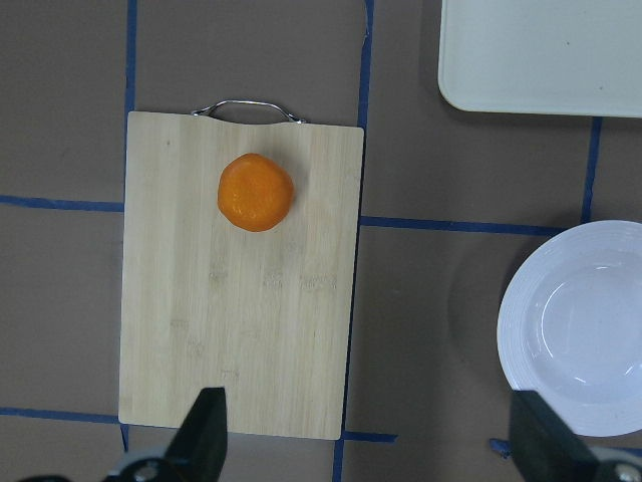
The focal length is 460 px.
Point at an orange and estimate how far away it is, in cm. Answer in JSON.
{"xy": [255, 192], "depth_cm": 42.1}
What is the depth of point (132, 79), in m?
0.484
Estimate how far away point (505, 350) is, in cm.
47.7
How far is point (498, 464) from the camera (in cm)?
51.8
